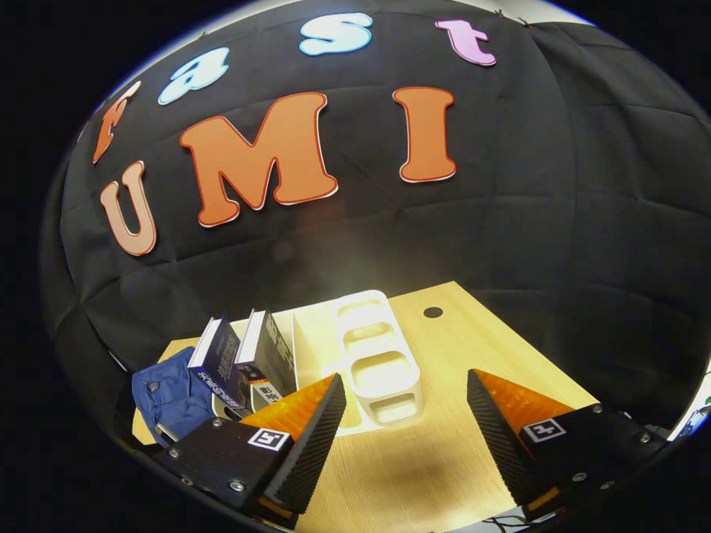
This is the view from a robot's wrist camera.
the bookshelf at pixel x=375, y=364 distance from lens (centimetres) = 33.6
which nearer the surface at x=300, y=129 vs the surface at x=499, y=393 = surface at x=499, y=393
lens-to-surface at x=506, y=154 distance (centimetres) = 55.0
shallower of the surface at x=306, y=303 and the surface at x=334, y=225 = surface at x=334, y=225
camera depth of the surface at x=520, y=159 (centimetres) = 55.3
